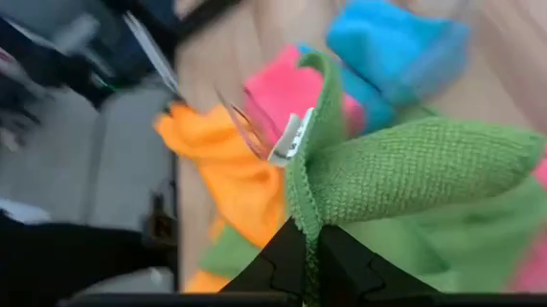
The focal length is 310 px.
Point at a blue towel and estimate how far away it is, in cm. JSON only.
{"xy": [402, 48], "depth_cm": 31.9}
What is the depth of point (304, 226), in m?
0.093
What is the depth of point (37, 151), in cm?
308.1
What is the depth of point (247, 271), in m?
0.066
